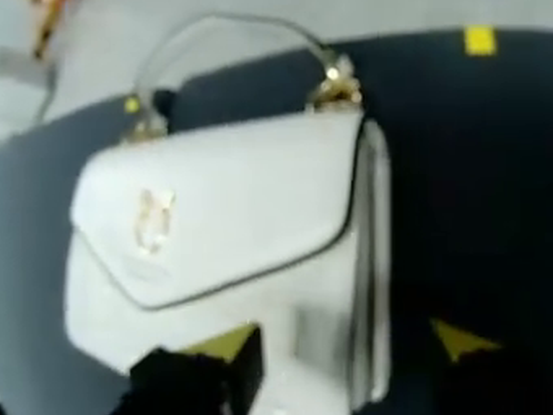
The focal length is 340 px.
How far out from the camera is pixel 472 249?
0.136 metres

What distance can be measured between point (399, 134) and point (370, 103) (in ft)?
0.076

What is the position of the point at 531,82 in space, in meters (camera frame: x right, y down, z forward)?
(0.119, -0.061, 0.125)

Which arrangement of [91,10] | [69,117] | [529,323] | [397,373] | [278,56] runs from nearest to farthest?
[529,323], [397,373], [278,56], [69,117], [91,10]

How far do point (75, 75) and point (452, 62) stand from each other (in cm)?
255.7

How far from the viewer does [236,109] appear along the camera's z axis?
0.698 feet

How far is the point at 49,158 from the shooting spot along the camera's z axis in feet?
1.237

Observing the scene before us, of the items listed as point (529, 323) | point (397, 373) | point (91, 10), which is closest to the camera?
point (529, 323)

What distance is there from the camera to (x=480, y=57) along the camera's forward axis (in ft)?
0.455

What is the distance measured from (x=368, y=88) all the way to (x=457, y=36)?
5.7 cm

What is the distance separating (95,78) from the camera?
184.0 cm

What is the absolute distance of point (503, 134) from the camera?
0.132 m

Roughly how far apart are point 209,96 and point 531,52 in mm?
199

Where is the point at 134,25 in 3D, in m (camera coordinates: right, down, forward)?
(-0.881, -1.031, 1.710)

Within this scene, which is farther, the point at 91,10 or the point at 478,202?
the point at 91,10

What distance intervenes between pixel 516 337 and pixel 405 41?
160mm

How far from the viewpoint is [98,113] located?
31.2cm

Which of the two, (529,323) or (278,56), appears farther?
(278,56)

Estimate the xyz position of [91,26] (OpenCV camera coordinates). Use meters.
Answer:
(-1.427, -1.273, 2.042)

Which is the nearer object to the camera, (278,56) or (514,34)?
(514,34)

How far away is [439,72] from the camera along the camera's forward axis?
15.0 centimetres

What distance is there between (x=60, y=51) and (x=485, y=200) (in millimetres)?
3188

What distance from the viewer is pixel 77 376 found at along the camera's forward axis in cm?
31.0
